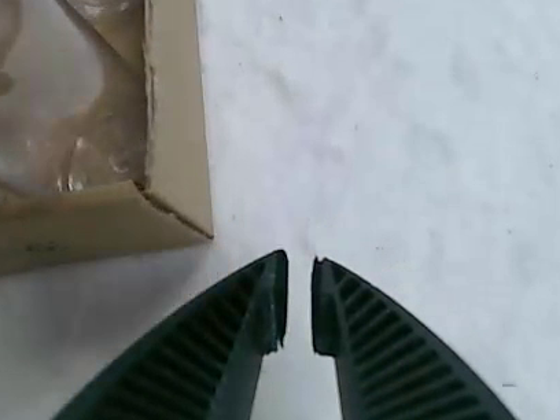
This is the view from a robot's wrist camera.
Please report the distance between the lens and point [519, 159]. [inches]
Answer:
Roughly 7.8 inches.
How far is point [85, 412] from me, looking through this camera? [inches]
Answer:
I'd estimate 3.6 inches.
Compared to point [257, 301], how much farther from the lens is point [516, 254]? [inches]
Answer:
2.5 inches farther.
Please tell me the depth of point [291, 0] as seen from the camera. [inches]
Answer:
Looks like 8.9 inches.
distance from camera to point [56, 310]? [inches]
Answer:
Around 8.3 inches.
